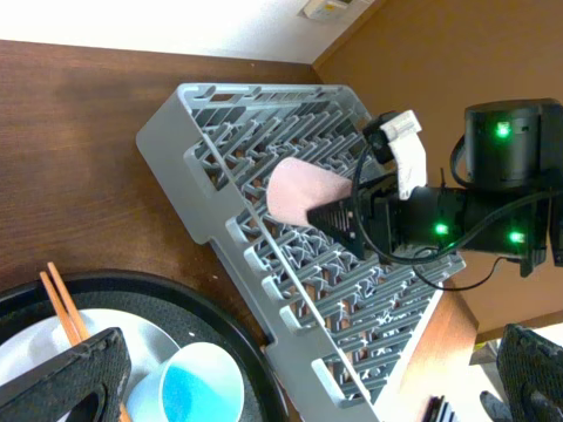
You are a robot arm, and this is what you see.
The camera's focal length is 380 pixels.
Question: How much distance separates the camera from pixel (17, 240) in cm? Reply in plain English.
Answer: The distance between the lens and pixel (17, 240) is 37.0 cm.

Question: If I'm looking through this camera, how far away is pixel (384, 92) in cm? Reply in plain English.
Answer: Pixel (384, 92) has a depth from the camera of 88.4 cm.

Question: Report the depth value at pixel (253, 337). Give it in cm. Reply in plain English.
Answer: The camera sees pixel (253, 337) at a depth of 47.9 cm.

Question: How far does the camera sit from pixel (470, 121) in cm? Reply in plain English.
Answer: The camera is separated from pixel (470, 121) by 27.9 cm.

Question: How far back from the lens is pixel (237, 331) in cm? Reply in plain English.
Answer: Pixel (237, 331) has a depth from the camera of 44.7 cm.

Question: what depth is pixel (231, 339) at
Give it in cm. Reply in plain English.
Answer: The camera sees pixel (231, 339) at a depth of 44.7 cm.

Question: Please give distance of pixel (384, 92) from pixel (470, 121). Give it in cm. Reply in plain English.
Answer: Pixel (384, 92) and pixel (470, 121) sit about 64.9 cm from each other.

